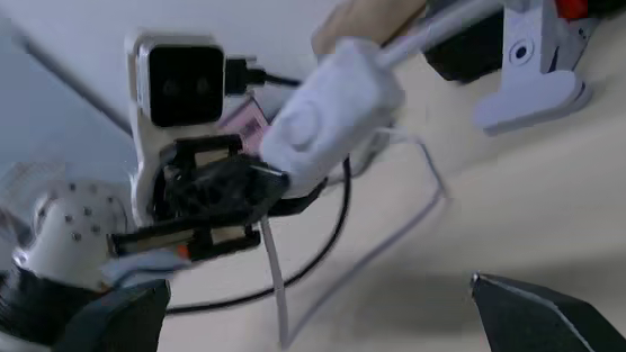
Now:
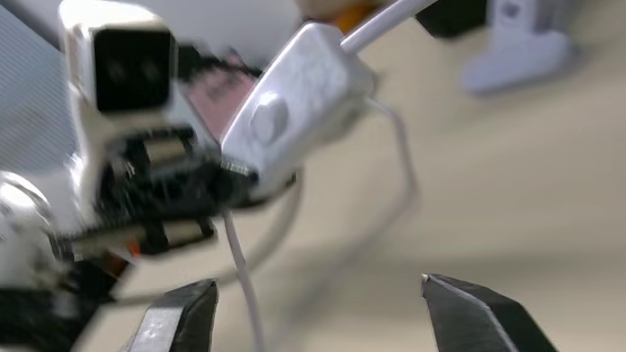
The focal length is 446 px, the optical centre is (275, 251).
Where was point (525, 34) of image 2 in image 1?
[534, 72]
